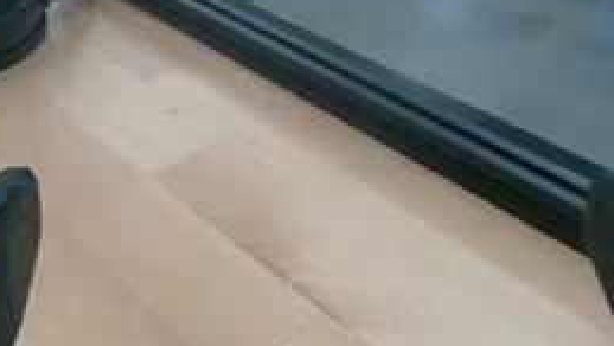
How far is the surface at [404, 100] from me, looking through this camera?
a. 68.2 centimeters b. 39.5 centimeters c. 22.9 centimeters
b
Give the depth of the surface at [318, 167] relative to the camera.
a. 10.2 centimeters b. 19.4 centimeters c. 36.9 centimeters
c
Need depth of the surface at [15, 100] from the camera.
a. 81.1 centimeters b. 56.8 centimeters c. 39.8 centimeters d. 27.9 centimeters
c
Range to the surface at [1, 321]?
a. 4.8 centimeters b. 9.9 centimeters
b
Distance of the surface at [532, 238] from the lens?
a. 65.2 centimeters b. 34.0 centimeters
b
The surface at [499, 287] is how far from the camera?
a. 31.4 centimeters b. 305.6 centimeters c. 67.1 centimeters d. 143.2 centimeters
a
